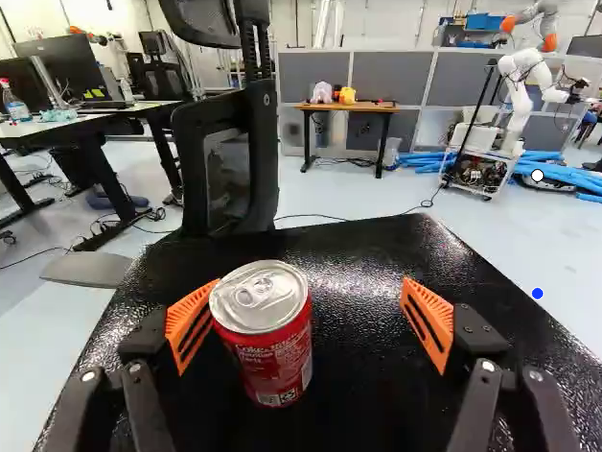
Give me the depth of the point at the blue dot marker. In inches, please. 48.6 inches
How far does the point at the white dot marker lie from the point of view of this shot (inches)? 90.1 inches
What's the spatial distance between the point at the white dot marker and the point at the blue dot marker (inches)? 70.2 inches
